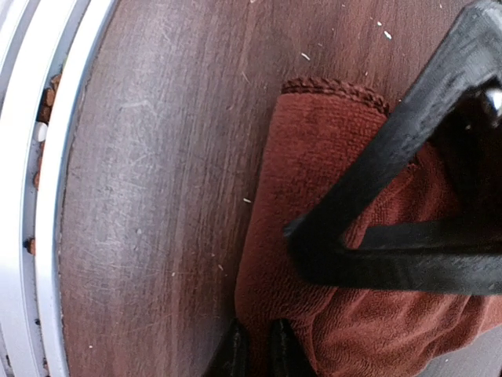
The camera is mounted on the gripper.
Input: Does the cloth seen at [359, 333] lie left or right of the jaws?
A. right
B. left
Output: A.
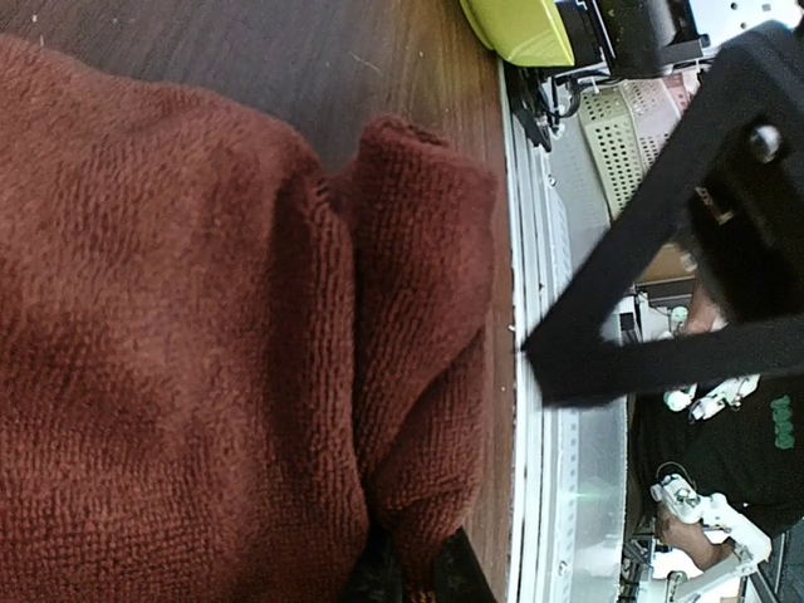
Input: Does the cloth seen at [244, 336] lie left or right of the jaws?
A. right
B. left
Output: B.
